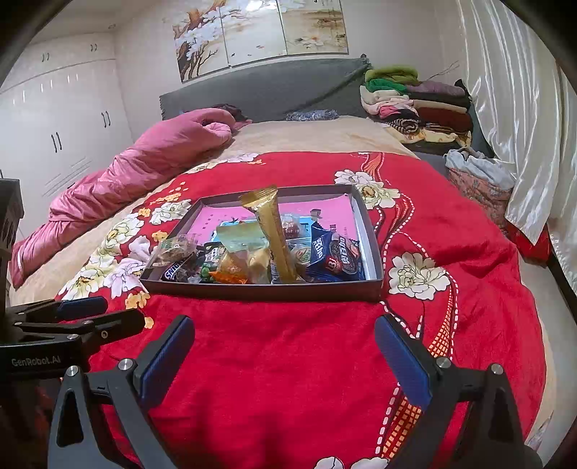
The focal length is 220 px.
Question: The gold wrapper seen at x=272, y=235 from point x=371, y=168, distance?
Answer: 44.3 cm

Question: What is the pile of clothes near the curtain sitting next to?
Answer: the grey headboard

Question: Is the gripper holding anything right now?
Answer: no, nothing

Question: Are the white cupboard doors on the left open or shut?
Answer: shut

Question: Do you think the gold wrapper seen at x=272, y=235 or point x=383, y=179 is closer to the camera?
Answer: the gold wrapper seen at x=272, y=235

